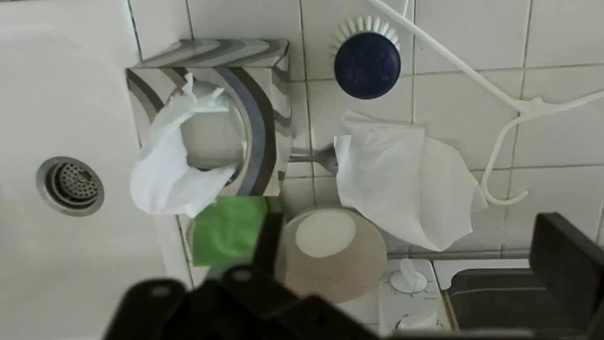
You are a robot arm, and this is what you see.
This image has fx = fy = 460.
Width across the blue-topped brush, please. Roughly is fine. 0.06 m
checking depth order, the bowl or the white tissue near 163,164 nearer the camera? the white tissue
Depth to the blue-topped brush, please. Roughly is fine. 0.40 m
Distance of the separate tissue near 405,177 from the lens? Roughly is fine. 0.52 m
